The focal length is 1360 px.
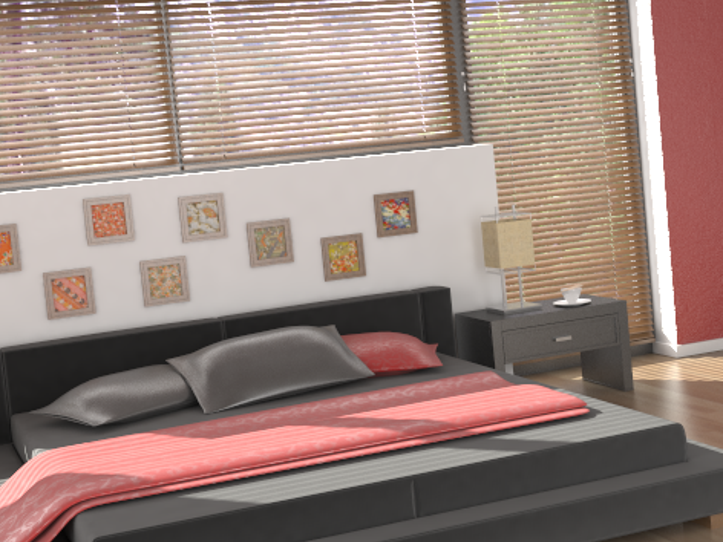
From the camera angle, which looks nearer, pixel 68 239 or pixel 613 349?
pixel 68 239

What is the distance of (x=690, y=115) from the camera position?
6957 millimetres

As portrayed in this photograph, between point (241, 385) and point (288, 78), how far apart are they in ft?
5.98

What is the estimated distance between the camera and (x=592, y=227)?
7016 millimetres

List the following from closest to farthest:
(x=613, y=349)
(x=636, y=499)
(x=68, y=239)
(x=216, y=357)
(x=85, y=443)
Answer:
1. (x=636, y=499)
2. (x=85, y=443)
3. (x=216, y=357)
4. (x=68, y=239)
5. (x=613, y=349)

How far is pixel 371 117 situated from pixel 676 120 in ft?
5.26

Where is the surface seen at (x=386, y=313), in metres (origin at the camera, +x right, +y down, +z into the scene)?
(0.12, 0.19, 6.14)

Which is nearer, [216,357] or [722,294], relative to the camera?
[216,357]

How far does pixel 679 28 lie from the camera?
272 inches

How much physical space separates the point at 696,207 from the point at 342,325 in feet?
6.98

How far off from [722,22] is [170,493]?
4.31 metres

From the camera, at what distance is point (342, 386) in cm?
545

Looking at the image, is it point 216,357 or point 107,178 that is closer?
point 216,357

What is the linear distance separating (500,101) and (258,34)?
1287mm

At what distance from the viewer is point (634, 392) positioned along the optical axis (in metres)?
6.25

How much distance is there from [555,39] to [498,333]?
69.1 inches

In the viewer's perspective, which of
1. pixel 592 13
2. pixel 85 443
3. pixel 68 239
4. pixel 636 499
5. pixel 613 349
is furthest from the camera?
pixel 592 13

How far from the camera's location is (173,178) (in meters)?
5.96

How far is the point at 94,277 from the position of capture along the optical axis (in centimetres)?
587

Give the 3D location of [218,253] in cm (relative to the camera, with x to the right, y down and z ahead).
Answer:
(-63, -8, 605)

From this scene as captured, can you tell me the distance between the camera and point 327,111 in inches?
255

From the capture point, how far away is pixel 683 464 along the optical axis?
4.20 m

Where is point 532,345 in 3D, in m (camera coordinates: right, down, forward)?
(0.77, 0.34, 6.12)
